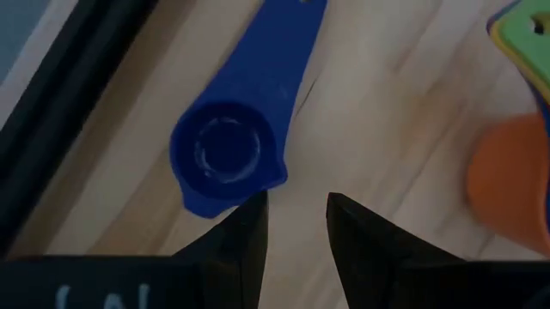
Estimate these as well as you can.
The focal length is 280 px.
Question: After going 100 mm forward, am I still short of the orange cup?
Answer: Nope

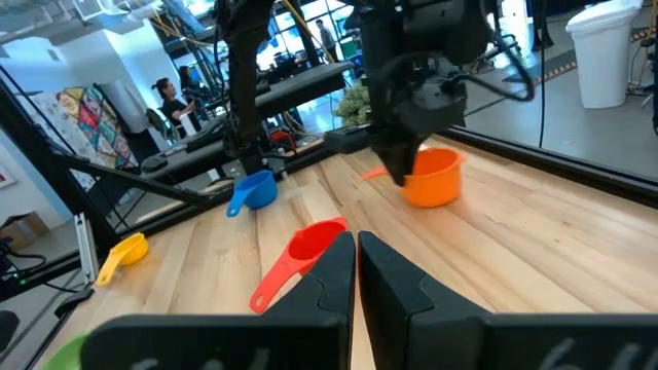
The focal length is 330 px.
Question: After going 160 mm forward, am I still short of the orange cup located at (433, 183)?
Answer: Yep

